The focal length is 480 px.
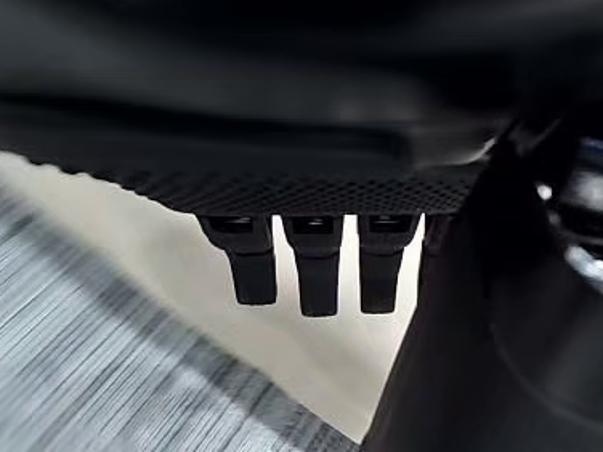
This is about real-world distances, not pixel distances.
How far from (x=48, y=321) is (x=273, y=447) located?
306mm

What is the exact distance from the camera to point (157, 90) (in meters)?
0.064

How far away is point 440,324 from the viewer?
0.072 m

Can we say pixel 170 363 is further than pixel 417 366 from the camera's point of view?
Yes

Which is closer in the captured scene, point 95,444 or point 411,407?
point 411,407

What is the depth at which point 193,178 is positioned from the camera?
7.9cm

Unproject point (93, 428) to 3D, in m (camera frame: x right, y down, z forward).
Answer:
(-0.236, 0.234, 0.577)

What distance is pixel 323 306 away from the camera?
0.557 ft

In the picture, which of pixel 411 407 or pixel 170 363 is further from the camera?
pixel 170 363

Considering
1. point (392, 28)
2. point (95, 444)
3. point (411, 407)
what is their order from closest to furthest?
point (392, 28) → point (411, 407) → point (95, 444)

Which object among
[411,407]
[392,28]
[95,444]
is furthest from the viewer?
[95,444]

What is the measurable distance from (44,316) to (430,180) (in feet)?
2.075

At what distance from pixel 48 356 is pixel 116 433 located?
0.118 m

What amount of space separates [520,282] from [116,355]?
619 millimetres

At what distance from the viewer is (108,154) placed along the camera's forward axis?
0.073 metres

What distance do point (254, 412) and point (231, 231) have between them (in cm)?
53.5

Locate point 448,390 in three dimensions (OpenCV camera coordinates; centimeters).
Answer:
(2.2, 2.4, 6.8)

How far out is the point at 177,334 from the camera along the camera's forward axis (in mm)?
621

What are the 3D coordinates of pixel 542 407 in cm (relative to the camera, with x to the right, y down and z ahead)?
(3.1, 2.3, 5.7)

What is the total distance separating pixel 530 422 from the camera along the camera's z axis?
0.059m

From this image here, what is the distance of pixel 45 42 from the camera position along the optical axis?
6.2 centimetres

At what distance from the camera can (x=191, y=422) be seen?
0.593 metres
